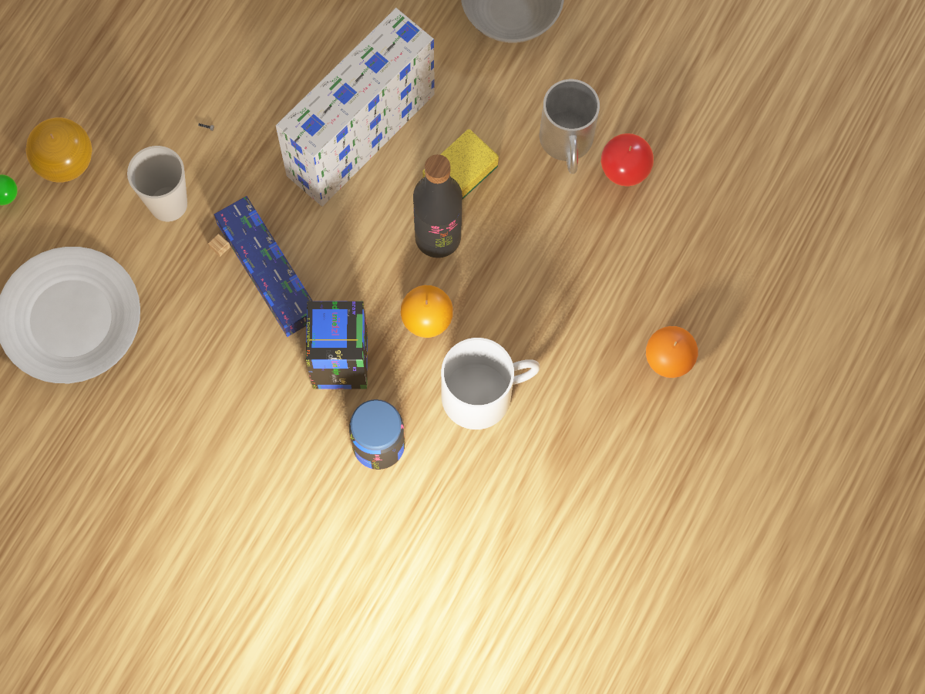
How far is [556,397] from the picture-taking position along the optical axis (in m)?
2.235

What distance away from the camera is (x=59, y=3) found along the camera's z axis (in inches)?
94.02

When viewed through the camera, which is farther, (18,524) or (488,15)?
(488,15)

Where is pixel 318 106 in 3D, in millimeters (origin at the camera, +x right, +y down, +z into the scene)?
(-176, -294, 2171)

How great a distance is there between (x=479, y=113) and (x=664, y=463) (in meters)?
0.525

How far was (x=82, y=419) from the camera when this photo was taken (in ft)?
7.283

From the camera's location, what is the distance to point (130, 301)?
2.248m

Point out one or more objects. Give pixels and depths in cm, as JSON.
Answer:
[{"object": "bottle", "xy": [437, 209], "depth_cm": 214.2}]

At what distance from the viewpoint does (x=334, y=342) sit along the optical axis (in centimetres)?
211.9

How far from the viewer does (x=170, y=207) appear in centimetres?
224.1

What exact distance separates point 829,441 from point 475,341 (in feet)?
1.526

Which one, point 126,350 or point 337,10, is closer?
point 126,350

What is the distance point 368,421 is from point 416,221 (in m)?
0.267

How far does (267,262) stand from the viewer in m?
2.244

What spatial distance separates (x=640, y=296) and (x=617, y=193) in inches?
5.69

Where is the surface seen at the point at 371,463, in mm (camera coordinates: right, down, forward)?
(-112, 143, 2174)

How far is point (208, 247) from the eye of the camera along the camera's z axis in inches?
90.09
